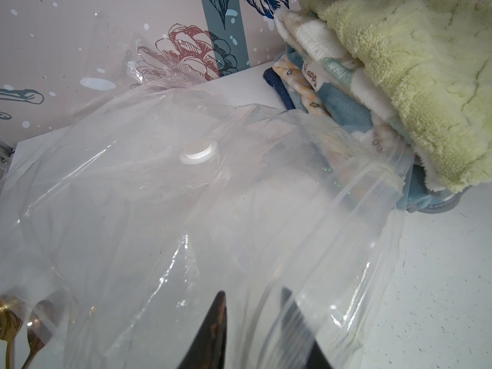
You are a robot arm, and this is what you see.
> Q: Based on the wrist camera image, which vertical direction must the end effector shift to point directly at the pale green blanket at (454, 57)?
Up.
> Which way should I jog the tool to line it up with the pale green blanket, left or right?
Right.
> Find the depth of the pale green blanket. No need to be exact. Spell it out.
Two hundred thirty-four millimetres.
